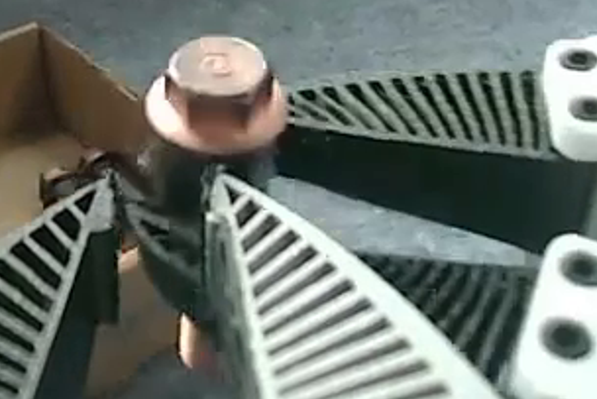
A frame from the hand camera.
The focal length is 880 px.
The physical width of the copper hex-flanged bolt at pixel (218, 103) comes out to 2 cm.
